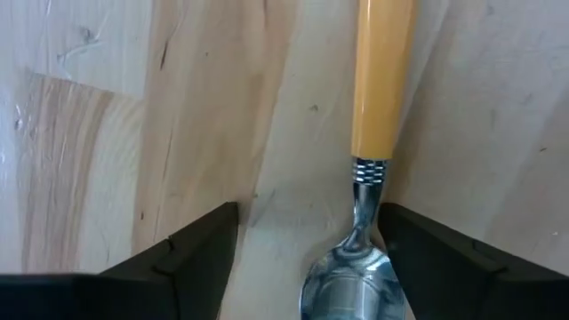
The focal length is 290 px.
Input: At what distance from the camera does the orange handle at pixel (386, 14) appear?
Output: The camera is 7.5 centimetres from the orange handle.
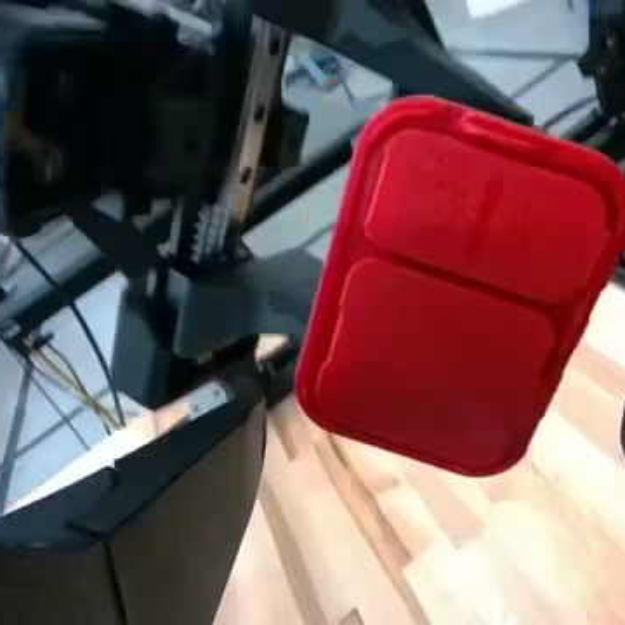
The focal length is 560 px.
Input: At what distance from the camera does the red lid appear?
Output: The camera is 9.3 centimetres from the red lid.
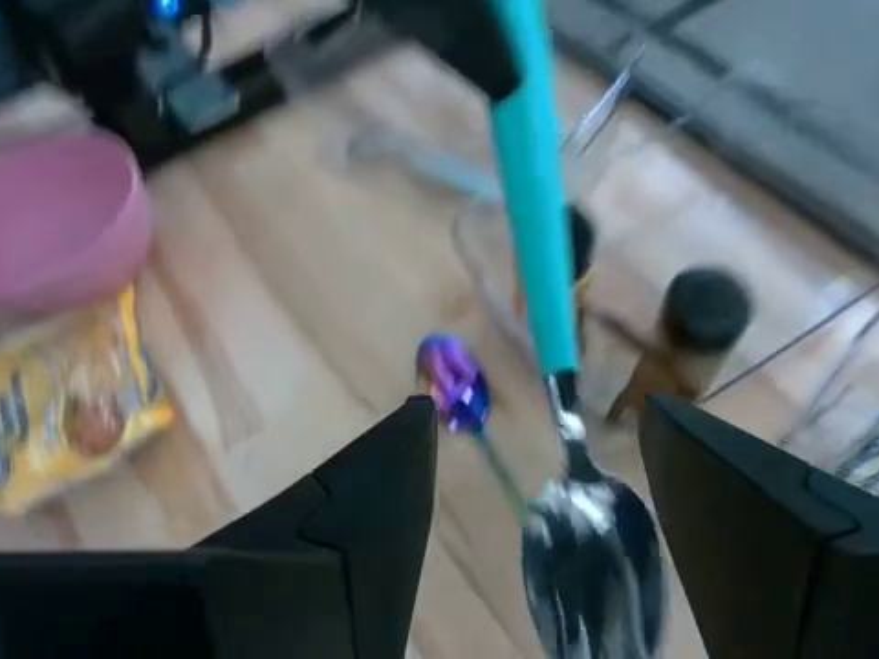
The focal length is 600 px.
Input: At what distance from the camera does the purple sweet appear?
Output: The camera is 38.3 centimetres from the purple sweet.
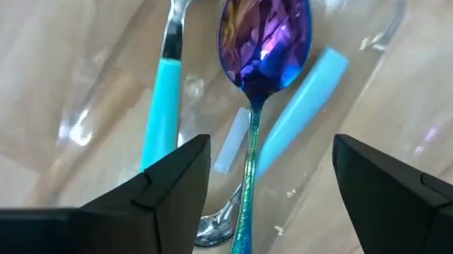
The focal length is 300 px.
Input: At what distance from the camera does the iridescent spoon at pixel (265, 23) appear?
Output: The camera is 12.6 centimetres from the iridescent spoon at pixel (265, 23).
